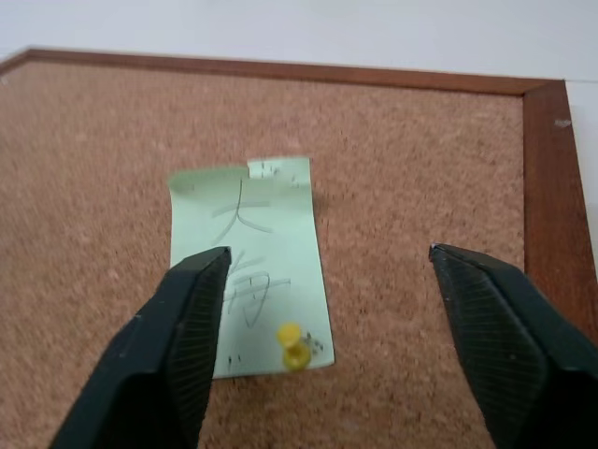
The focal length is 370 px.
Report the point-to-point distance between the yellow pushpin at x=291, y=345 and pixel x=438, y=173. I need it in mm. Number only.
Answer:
94
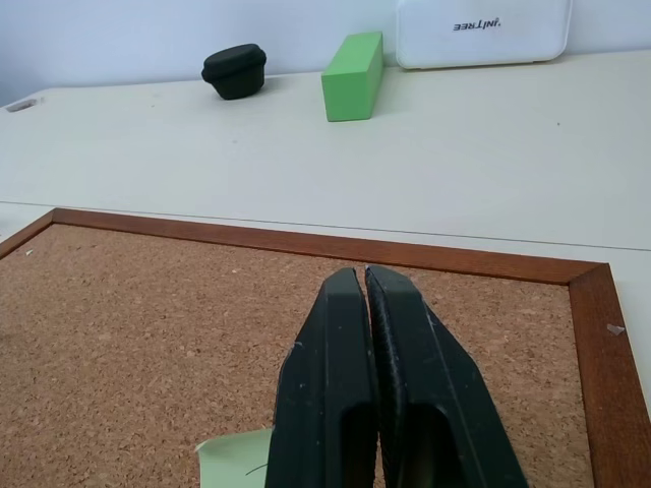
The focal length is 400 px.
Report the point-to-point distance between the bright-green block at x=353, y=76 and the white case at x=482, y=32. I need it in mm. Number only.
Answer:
196
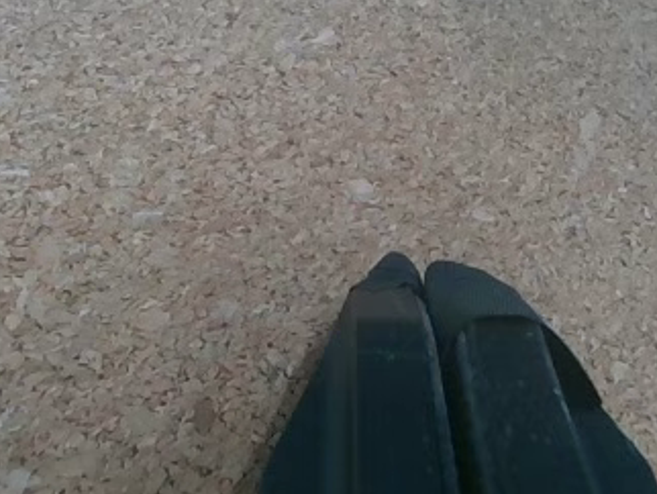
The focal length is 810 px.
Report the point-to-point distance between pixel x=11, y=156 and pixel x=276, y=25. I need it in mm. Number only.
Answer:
53
